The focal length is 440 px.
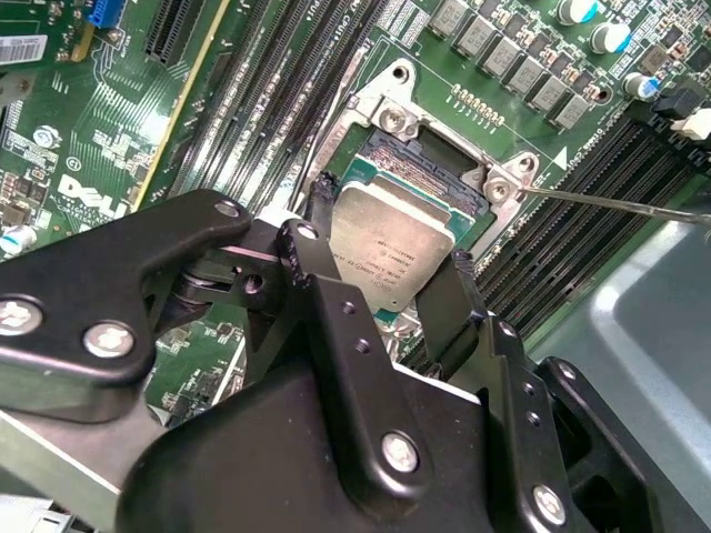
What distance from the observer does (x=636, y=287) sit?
0.176 meters

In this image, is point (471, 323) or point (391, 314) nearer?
point (471, 323)

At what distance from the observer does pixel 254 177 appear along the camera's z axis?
0.520 feet

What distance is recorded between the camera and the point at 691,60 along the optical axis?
143 millimetres

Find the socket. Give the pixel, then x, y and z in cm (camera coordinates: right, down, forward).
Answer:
(427,167), at (2.6, -3.5, 15.6)

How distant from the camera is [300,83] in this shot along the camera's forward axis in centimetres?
14.4

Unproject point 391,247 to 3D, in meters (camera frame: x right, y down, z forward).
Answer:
(0.012, -0.006, 0.143)

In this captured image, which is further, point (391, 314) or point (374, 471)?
point (391, 314)

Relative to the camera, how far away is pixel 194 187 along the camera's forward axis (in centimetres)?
16.0

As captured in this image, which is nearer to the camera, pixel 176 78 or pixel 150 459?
pixel 150 459

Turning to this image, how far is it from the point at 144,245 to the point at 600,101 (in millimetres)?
150

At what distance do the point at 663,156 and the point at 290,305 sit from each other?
146 millimetres

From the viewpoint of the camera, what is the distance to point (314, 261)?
0.102m

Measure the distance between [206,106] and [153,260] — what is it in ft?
0.275

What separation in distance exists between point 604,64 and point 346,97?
8.6cm

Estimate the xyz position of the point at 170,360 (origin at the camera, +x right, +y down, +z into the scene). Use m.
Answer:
(-0.085, 0.045, 0.203)

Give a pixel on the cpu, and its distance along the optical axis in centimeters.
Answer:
(384, 260), 14.6 centimeters

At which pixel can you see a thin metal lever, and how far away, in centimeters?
(622, 204), 11.9 centimeters

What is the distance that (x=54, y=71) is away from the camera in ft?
0.467

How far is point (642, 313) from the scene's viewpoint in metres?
0.167
